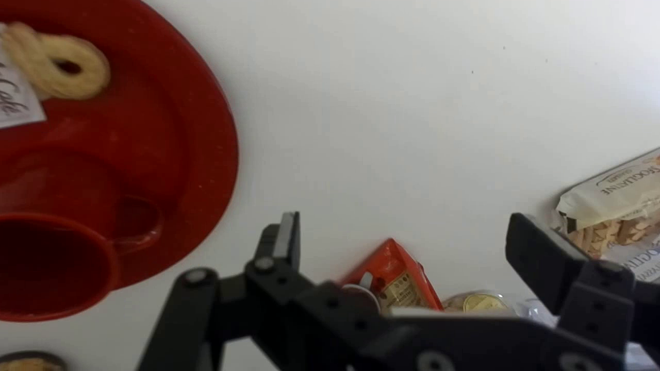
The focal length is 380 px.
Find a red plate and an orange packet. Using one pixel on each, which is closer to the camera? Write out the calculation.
Red plate: pixel (216, 155), depth ≈ 30.4 cm
Orange packet: pixel (407, 275), depth ≈ 40.3 cm
Depths: 30.4 < 40.3
Closer to the camera: red plate
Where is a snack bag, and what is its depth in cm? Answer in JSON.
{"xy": [613, 196], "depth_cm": 45.0}
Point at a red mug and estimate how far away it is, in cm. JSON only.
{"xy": [67, 247], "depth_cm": 28.5}
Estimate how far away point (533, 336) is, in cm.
9.0
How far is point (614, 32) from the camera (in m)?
0.37
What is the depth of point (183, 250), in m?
0.34
